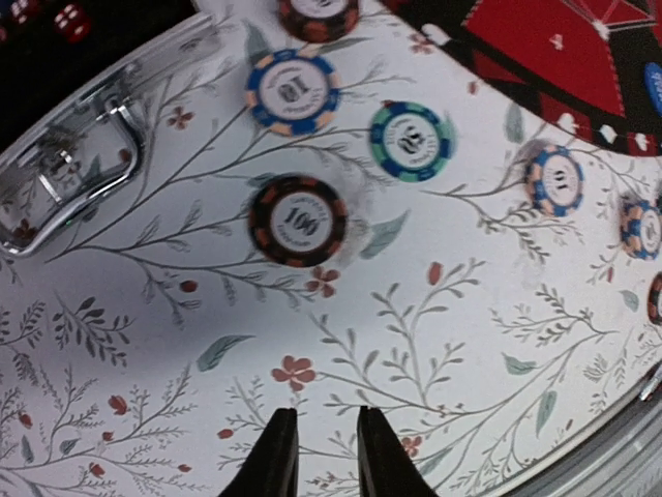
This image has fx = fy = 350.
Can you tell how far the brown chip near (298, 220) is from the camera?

15.2 cm

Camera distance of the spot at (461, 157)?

16.5 cm

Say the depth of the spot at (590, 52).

17.1 cm

